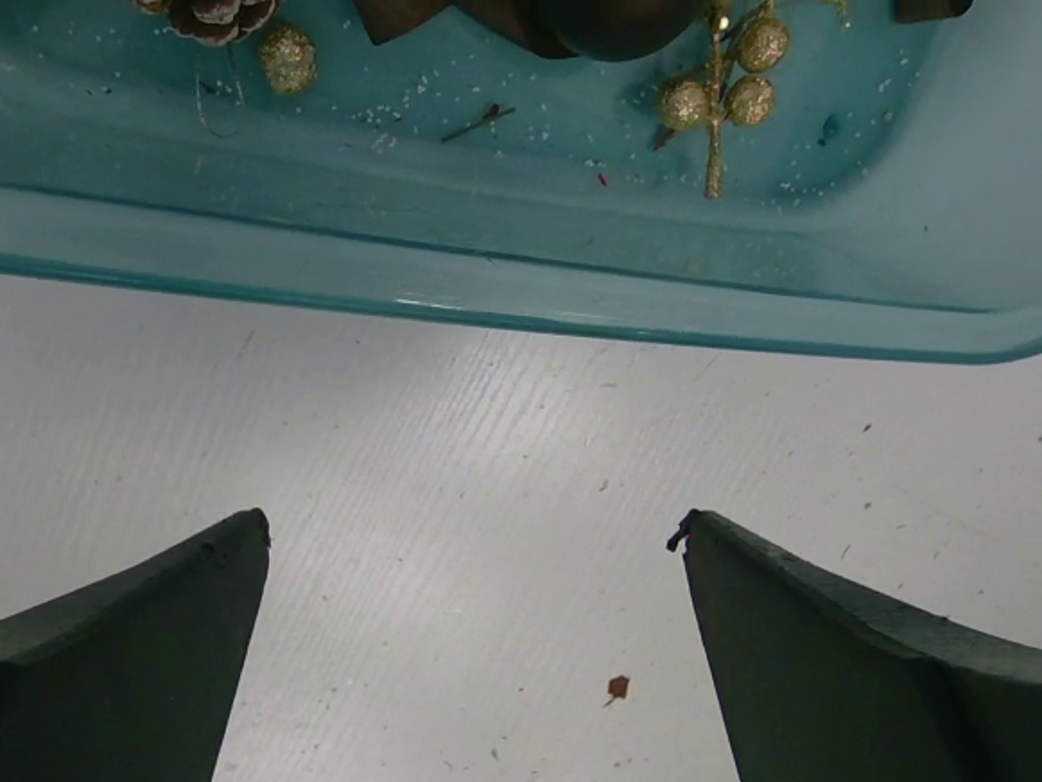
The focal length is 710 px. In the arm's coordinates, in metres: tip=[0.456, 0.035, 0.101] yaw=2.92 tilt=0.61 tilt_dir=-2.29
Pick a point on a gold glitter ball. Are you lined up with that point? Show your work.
Gold glitter ball: pixel (287, 52)
Going straight down, the gripper lands at: (393, 406)
Gap right in the picture ~ -0.024 m
Gap up in the picture ~ 0.098 m
Picture right, in the arm's axes = (cos(yaw), sin(yaw)) = (cos(2.92), sin(2.92)) = (-0.976, 0.220)
Picture up, in the arm's axes = (-sin(yaw), cos(yaw)) = (-0.220, -0.976)
Move = gap right * picture right + gap up * picture up = -0.024 * (-0.976, 0.220) + 0.098 * (-0.220, -0.976) = (0.002, -0.101) m
Target = tip + move = (0.456, 0.035) + (0.002, -0.101) = (0.458, -0.066) m
Length of the move = sqrt(0.002**2 + (-0.101)**2) = 0.101 m
Lined up (within 0.02 m)? 0.101 >= 0.02, so no
